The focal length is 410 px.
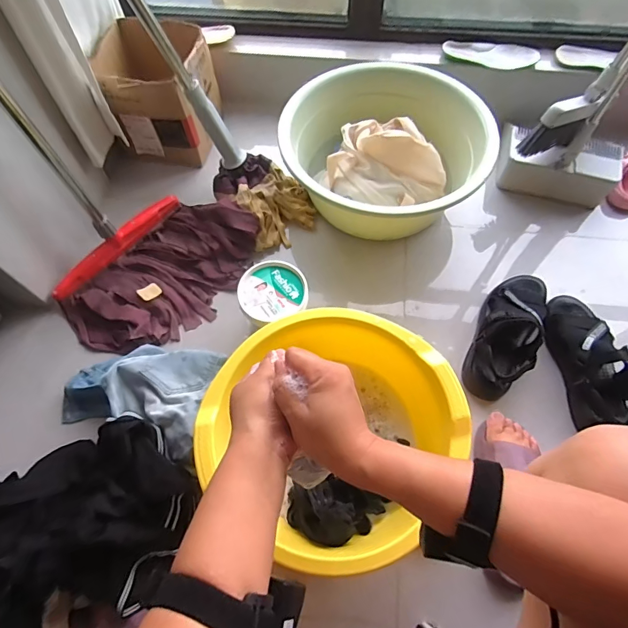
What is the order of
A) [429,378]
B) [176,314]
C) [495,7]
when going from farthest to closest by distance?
1. [495,7]
2. [176,314]
3. [429,378]

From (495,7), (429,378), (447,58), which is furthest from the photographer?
(495,7)

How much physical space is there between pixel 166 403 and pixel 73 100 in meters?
0.678

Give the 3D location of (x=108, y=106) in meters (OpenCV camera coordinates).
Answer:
(-0.469, -0.474, 0.934)

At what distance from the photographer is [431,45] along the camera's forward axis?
1.069 meters

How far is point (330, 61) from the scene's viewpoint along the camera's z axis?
1.154 metres

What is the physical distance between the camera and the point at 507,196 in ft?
3.645

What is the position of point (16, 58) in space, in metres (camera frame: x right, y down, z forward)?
(-0.541, -0.464, 0.744)

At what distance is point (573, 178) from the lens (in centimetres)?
100.9

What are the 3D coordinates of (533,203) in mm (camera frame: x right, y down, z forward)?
(595, -299, 1109)

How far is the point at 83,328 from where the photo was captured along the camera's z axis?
0.882 metres

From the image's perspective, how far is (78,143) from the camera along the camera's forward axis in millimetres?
926

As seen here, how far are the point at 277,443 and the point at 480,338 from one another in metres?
0.574

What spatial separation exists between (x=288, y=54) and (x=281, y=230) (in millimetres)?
543

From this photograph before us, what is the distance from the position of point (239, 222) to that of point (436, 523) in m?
0.765

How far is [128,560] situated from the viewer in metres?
0.591

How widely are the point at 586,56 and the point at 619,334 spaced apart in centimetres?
162.0

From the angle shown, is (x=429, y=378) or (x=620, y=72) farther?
(x=620, y=72)

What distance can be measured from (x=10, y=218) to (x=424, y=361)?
2.649 feet

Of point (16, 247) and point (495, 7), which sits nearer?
point (16, 247)

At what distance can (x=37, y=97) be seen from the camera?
808mm

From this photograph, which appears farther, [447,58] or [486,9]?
[486,9]

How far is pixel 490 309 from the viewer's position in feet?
2.833
